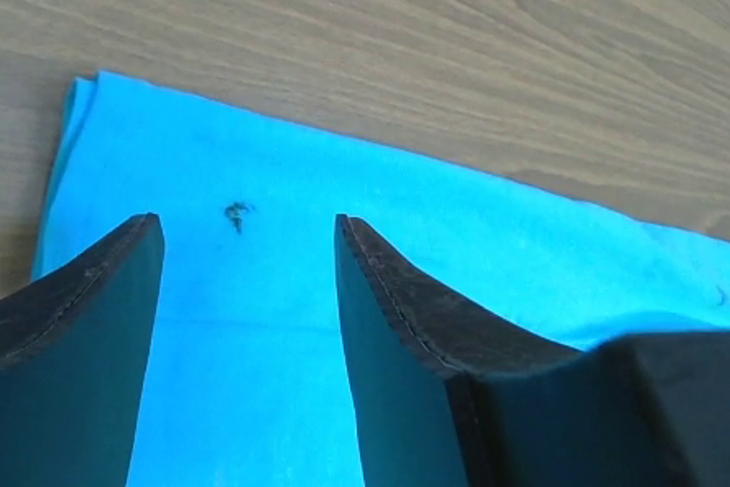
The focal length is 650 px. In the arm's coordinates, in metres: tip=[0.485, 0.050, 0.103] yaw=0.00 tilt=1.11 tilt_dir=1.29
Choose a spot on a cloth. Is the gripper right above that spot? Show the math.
Cloth: pixel (244, 451)
Where the gripper would land: (135, 236)
Error right in the image ≈ 0.044 m
Error up in the image ≈ -0.079 m
Image right, in the arm's axes = (cos(yaw), sin(yaw)) = (cos(0.00), sin(0.00)) = (1.000, 0.000)
Image up, in the arm's axes = (-sin(yaw), cos(yaw)) = (0.000, 1.000)
Move = error right * image right + error up * image up = 0.044 * (1.000, 0.000) + (-0.079) * (0.000, 1.000) = (0.044, -0.079) m
Target = tip + move = (0.485, 0.050) + (0.044, -0.079) = (0.529, -0.029) m
Distance to move = sqrt(0.044^2 + (-0.079)^2) = 0.090 m
Lined up (within 0.02 m)? 0.090 >= 0.02, so no
